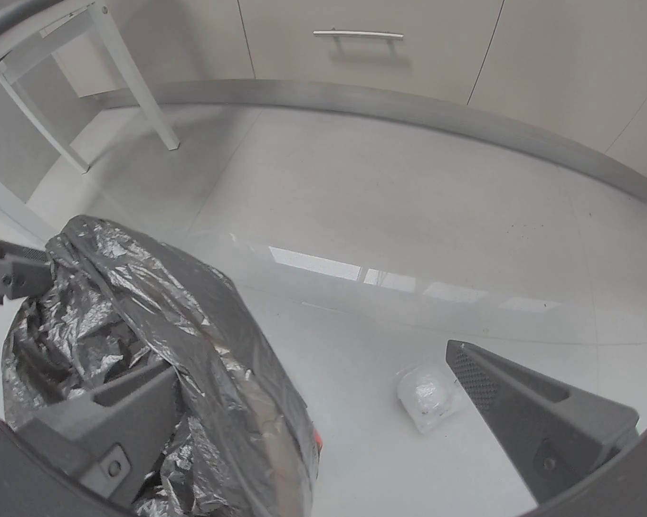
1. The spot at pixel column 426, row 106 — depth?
Roughly 0.459 m
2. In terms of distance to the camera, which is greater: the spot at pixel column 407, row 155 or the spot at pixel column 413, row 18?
The spot at pixel column 407, row 155
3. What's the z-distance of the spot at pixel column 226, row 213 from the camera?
Roughly 0.438 m
